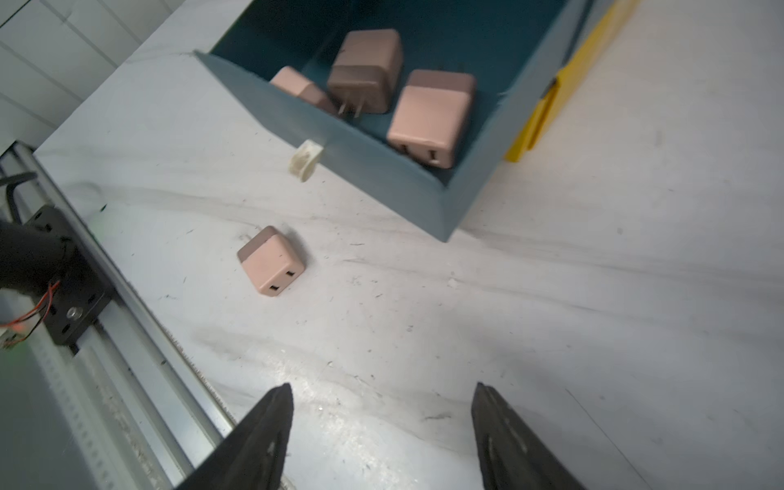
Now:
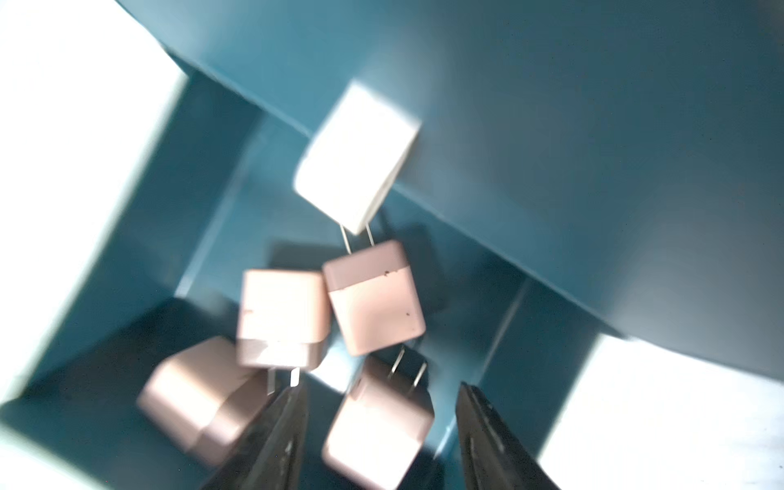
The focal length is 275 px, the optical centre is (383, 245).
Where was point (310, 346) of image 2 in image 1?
[381, 68]
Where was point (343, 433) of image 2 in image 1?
[396, 117]
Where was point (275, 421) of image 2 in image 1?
on the gripper
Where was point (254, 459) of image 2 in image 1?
on the gripper
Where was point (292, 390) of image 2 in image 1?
on the gripper
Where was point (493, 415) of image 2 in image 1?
on the gripper
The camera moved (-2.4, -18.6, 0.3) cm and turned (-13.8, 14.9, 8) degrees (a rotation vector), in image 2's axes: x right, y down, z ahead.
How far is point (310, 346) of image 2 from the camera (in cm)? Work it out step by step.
Match in image 1: (381, 68)
Lens distortion: small, but non-square pixels can throw off triangulation
Estimated depth ~ 13.5 cm
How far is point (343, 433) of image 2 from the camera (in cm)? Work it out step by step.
Match in image 1: (396, 117)
Lens distortion: small, but non-square pixels can throw off triangulation
Estimated depth ~ 13.1 cm
